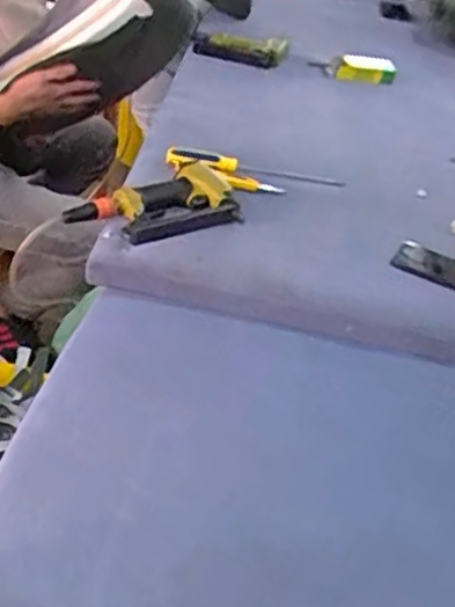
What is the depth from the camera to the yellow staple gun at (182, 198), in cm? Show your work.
Edge pixels: (123, 231), (238, 203)
Real span across the line of sight ≈ 17.2 cm
Span in the image = sqrt((238 - 123)^2 + (231 - 203)^2) = 118 px
Focal length ≈ 760 px
Distance = focal length * real span / span in the image = 760 * 17.2 / 118 = 110.8 cm
